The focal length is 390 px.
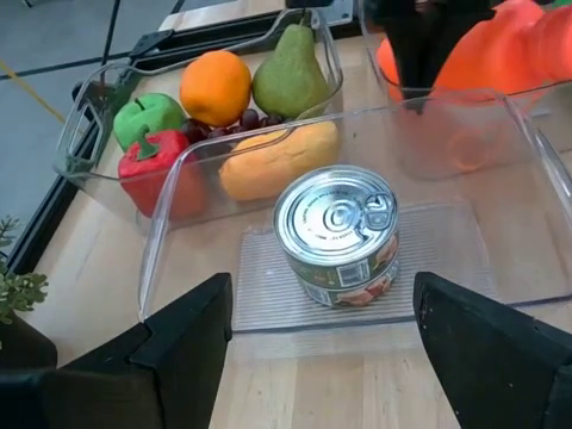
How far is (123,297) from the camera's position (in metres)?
0.362

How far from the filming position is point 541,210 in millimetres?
305

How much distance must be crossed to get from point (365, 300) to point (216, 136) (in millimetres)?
206

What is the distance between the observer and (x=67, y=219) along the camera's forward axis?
450mm

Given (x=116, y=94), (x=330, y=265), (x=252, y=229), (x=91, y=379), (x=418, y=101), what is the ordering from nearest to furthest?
(x=91, y=379)
(x=330, y=265)
(x=418, y=101)
(x=252, y=229)
(x=116, y=94)

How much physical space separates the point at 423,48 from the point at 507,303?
0.187m

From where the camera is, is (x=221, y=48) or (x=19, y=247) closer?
(x=19, y=247)

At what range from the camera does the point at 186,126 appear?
379 mm

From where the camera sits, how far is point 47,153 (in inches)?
86.84

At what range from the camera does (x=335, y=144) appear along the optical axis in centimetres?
33.9

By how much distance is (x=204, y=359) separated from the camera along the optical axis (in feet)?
0.263

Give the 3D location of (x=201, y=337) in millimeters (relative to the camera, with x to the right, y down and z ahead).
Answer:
(-17, 25, 78)

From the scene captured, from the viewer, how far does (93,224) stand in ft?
1.427

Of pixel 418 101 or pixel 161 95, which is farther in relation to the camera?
pixel 161 95

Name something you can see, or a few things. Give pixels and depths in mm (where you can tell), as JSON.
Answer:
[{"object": "clear tray", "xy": [547, 192]}, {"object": "green apple", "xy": [144, 119], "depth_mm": 380}, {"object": "red pepper", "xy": [155, 173], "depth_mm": 332}, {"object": "pear", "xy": [293, 79], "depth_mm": 373}]

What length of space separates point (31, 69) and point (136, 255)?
10.848ft

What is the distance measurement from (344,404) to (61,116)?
268.6 cm

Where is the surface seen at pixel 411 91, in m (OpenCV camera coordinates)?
(0.092, -0.090, 0.282)
